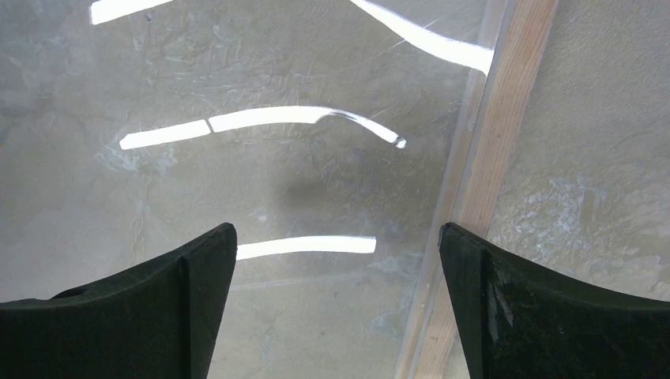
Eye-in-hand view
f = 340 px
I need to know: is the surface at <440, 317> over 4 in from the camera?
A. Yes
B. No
A. Yes
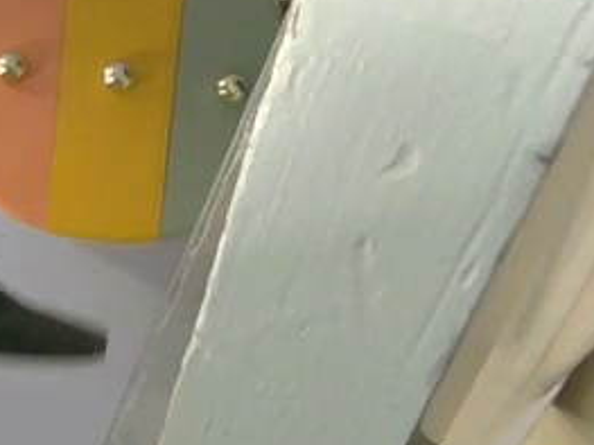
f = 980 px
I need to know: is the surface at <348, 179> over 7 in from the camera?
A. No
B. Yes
A. No
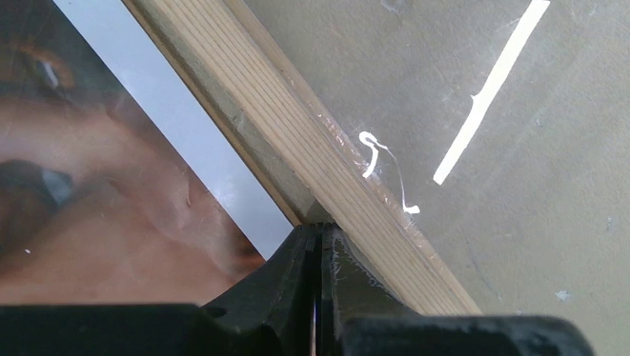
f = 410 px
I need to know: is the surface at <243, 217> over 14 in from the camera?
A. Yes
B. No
B. No
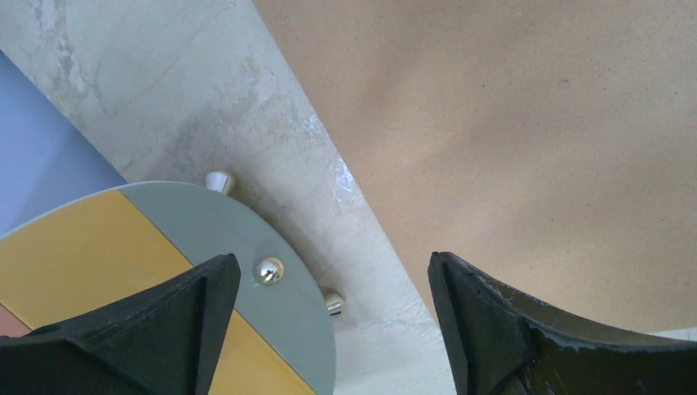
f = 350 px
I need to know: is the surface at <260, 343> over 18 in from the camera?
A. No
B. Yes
A. No
